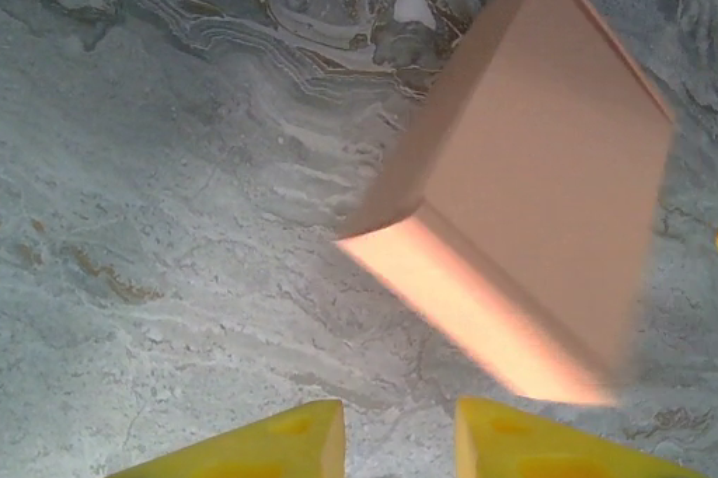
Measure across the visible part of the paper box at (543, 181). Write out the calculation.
Real span ≈ 10.7 cm
Edges: (425, 106), (647, 248)
Apparent span = √((647 - 425)² + (248 - 106)²) = 264 px
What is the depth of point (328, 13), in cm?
22.9
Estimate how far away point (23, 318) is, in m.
0.17
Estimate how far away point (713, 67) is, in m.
0.35
